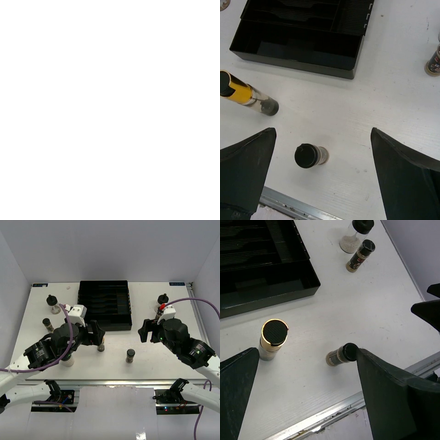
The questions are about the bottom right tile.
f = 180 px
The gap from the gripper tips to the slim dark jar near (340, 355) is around 25.5 centimeters.
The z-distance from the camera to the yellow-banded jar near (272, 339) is 27.2 centimeters.
